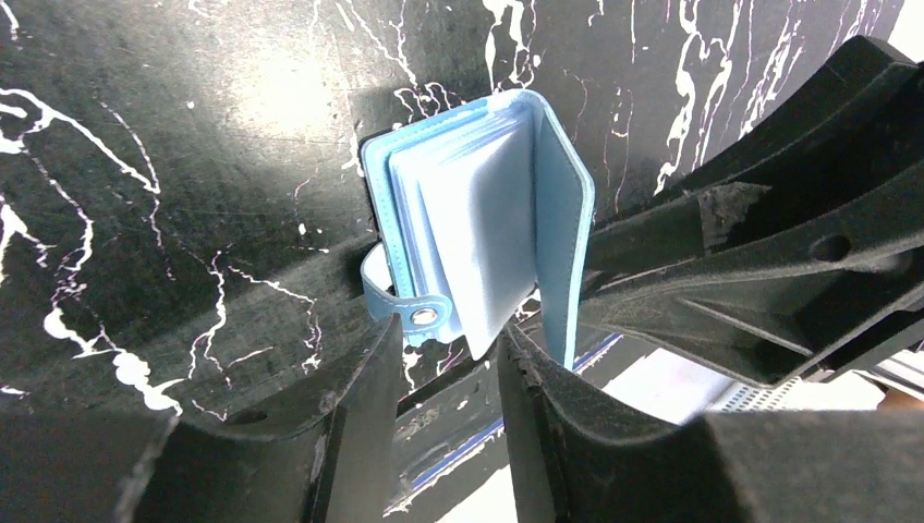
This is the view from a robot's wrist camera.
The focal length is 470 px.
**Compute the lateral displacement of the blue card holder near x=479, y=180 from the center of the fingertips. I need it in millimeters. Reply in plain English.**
Measured sideways from the fingers, the position of the blue card holder near x=479, y=180 is 12 millimeters to the right.

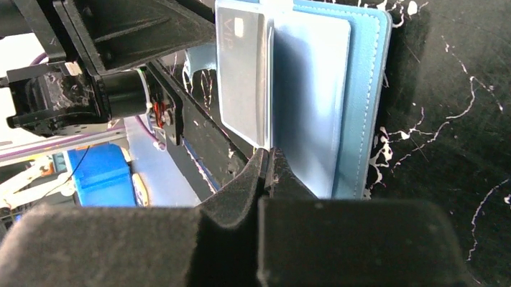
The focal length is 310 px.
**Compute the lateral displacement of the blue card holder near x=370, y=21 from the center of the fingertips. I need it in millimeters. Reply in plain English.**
Measured sideways from the fingers, the position of the blue card holder near x=370, y=21 is 42 millimeters to the right.

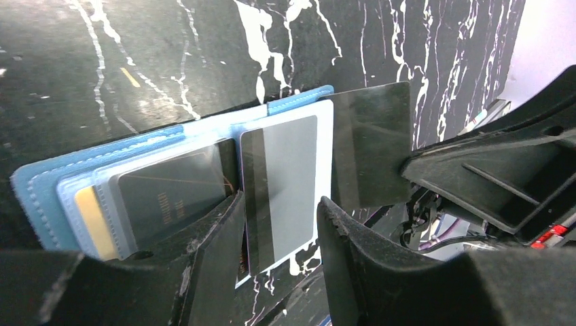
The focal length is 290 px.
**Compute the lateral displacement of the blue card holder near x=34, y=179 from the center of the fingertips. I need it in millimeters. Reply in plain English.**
Measured sideways from the fingers, the position of the blue card holder near x=34, y=179 is 79 millimeters to the left.

